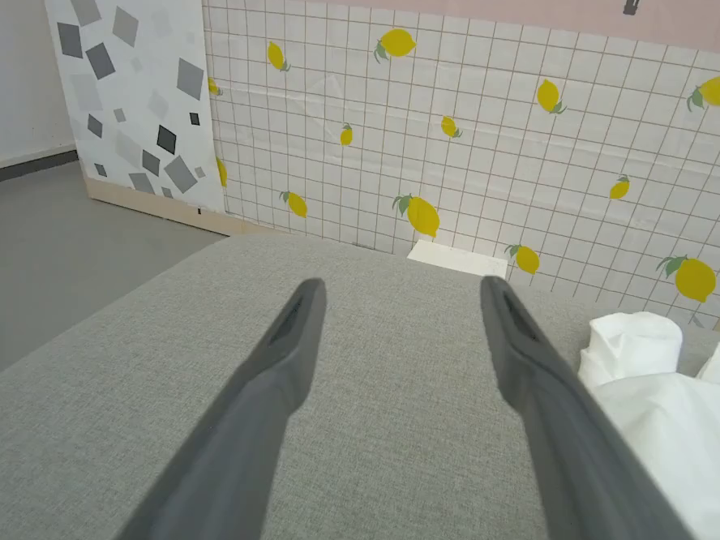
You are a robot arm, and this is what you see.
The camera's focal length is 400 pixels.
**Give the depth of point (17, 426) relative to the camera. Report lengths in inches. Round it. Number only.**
10

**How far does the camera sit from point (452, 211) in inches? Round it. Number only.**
36

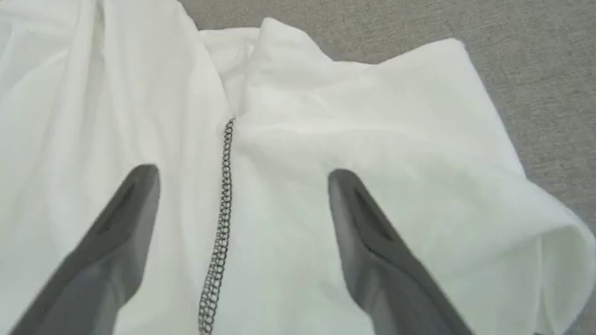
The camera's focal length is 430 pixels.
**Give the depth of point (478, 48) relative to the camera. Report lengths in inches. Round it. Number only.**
9

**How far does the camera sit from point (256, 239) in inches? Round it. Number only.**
7

